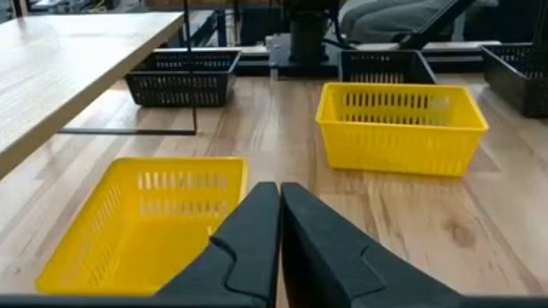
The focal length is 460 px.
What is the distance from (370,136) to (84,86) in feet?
0.89

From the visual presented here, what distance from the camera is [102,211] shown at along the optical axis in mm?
357

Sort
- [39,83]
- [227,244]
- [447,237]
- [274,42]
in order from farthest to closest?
[274,42] > [447,237] > [39,83] > [227,244]

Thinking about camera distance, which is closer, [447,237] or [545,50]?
[447,237]

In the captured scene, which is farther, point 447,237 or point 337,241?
point 447,237

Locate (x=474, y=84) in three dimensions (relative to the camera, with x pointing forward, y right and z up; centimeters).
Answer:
(70.0, 29.6, 10.4)

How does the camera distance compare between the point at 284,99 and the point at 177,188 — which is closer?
the point at 177,188

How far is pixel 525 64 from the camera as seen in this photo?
28.53 inches

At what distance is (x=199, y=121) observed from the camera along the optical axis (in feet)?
1.99

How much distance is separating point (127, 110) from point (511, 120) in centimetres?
50.6

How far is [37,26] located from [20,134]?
0.30 metres

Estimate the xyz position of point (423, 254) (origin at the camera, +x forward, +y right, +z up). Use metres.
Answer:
(0.374, 0.115, -0.078)

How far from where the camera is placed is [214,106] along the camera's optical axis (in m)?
0.65

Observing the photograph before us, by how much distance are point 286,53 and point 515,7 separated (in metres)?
0.40

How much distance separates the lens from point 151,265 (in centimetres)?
35.8

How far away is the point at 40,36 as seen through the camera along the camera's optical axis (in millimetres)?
430

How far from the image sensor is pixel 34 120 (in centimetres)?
24.6

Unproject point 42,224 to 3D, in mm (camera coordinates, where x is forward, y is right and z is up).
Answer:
(412, -213, -65)

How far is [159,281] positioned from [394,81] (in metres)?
0.51

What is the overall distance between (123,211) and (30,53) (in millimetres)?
156

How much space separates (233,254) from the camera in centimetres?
6.9

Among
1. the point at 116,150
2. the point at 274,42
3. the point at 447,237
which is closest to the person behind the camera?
the point at 447,237

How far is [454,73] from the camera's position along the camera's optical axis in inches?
29.49
